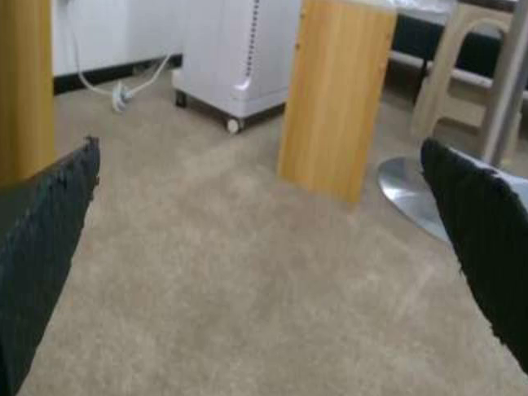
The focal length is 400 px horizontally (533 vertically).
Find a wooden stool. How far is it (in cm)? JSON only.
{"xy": [348, 20], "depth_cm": 96.8}
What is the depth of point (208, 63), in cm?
137.2
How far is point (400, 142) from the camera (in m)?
1.61
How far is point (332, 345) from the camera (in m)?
0.70
